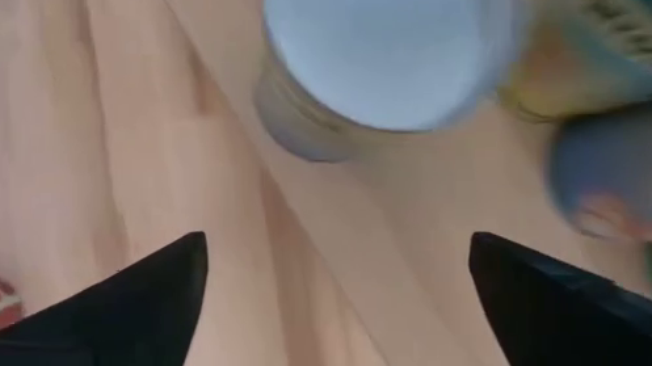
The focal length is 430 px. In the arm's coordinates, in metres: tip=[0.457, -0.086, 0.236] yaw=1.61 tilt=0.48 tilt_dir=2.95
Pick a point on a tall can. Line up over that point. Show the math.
Tall can: pixel (639, 158)
Going straight down, the gripper lands at: (304, 233)
Error right in the image ~ 0.127 m
Error up in the image ~ 0.032 m
Image right, in the arm's axes = (cos(yaw), sin(yaw)) = (cos(1.61), sin(1.61)) = (-0.039, 0.999)
Image up, in the arm's axes = (-sin(yaw), cos(yaw)) = (-0.999, -0.039)
Move = error right * image right + error up * image up = 0.127 * (-0.039, 0.999) + 0.032 * (-0.999, -0.039) = (-0.037, 0.126) m
New position = tip + move = (0.457, -0.086) + (-0.037, 0.126) = (0.420, 0.040) m
Length of the move = sqrt((-0.037)**2 + 0.126**2) = 0.131 m
Lined up before moving (within 0.02 m)? 0.131 >= 0.02, so no
